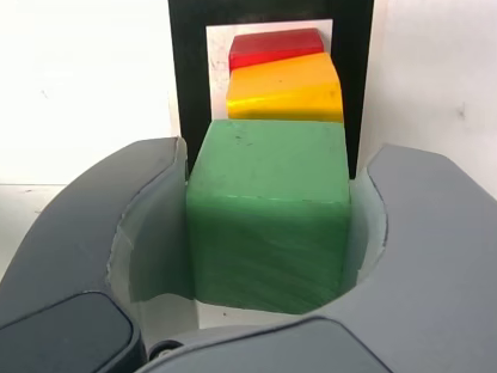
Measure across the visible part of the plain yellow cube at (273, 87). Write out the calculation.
True span ~ 4.1 cm
Opposite edges: (228, 87), (339, 87)
Span in the image = 339 - 228 = 111 px
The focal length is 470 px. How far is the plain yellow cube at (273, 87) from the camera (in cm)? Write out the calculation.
Distance from the camera = focal length * true span / span in the image = 470 * 4.1 / 111 = 17.4 cm
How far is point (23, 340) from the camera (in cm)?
6.9
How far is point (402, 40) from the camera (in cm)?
22.3
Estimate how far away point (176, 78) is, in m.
0.250
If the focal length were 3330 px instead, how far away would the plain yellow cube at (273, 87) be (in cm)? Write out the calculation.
Distance from the camera = focal length * true span / span in the image = 3330 * 4.1 / 111 = 123.0 cm
